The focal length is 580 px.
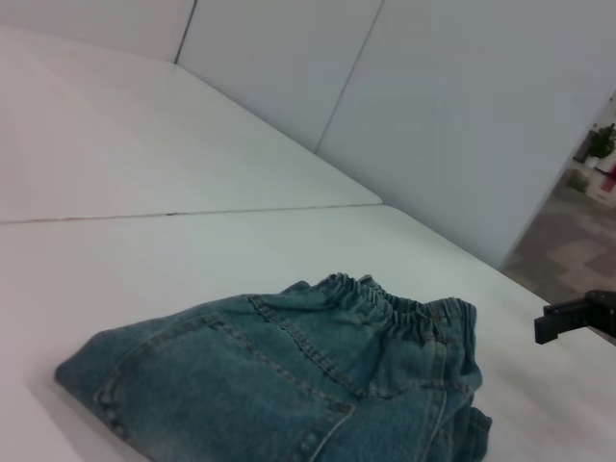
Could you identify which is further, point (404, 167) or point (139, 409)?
point (404, 167)

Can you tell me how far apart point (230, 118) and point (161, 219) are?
0.503 meters

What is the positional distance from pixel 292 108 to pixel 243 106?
11.6 centimetres

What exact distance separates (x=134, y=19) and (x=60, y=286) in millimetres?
834

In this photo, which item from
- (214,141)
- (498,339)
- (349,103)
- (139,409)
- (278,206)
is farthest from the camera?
(349,103)

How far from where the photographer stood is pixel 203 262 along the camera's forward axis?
0.524 metres

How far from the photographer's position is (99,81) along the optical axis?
0.906 meters

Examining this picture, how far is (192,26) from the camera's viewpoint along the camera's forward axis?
119.8 centimetres

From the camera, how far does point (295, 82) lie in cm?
106.6

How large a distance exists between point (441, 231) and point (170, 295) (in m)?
0.579

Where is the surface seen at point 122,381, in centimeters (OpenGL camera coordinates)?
(-9.9, -8.2, -32.8)

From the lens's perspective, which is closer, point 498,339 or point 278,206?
point 498,339

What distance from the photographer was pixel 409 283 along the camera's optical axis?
681 mm

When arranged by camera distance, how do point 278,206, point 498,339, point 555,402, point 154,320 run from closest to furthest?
1. point 154,320
2. point 555,402
3. point 498,339
4. point 278,206

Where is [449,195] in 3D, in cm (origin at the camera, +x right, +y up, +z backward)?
(23.2, 5.9, -91.8)

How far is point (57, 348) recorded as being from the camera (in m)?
0.354

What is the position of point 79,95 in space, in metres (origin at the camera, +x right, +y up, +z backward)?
(-0.301, 0.188, -0.803)

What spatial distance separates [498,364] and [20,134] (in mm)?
536

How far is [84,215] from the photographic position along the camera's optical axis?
512 millimetres

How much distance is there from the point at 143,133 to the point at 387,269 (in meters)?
0.364

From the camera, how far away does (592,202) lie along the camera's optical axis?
255.14 inches

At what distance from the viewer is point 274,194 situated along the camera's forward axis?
767 millimetres

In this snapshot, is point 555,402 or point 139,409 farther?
point 555,402
